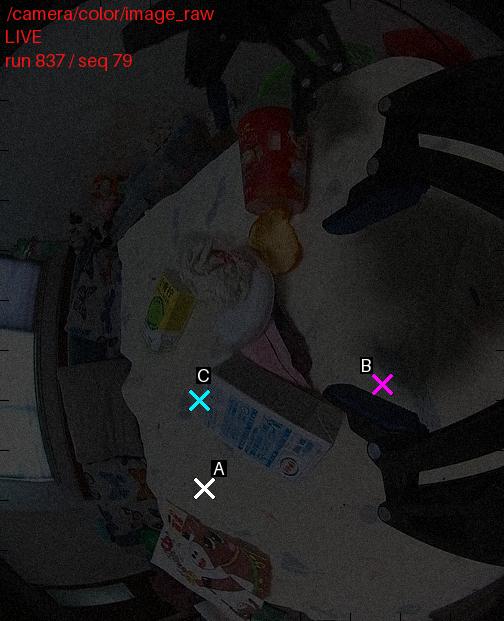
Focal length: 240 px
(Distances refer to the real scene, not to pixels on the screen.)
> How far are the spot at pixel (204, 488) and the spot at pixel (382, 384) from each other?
Roughly 29.4 cm in a straight line.
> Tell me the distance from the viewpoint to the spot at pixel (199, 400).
Looks like 28.9 cm.
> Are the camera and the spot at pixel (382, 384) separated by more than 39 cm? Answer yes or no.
no
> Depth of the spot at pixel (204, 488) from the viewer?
Roughly 27.3 cm from the viewpoint.
